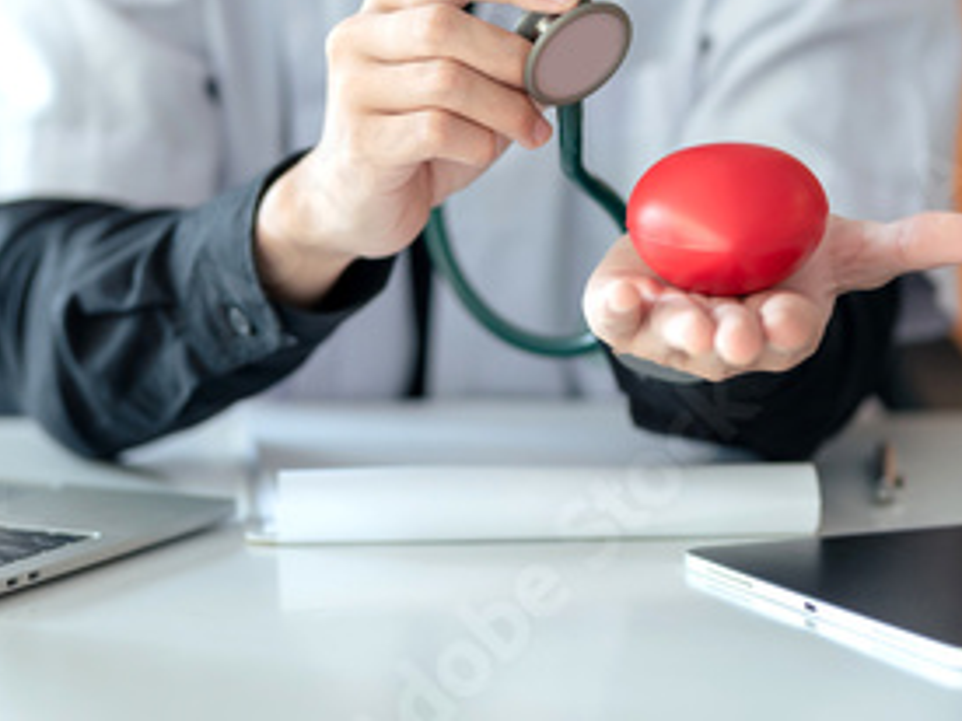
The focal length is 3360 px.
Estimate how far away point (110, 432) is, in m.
1.500
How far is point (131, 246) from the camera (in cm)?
151.2
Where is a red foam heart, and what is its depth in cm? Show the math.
Position in the image: (725, 218)
Endpoints: (627, 225), (823, 211)
Size in pixels = sqrt((823 - 627)^2 + (225 - 211)^2) = 196 px
Actual size: about 7.3 cm
Depth = focal length * actual size / size in pixels = 3360 * 7.3 / 196 = 125.1 cm
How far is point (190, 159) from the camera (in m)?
1.641
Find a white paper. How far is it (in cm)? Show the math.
Position in the image: (540, 502)
Endpoints: (267, 509), (820, 502)
Size in pixels = sqrt((820 - 267)^2 + (509 - 502)^2) = 553 px
Actual size: about 22.3 cm
Depth = focal length * actual size / size in pixels = 3360 * 22.3 / 553 = 135.5 cm
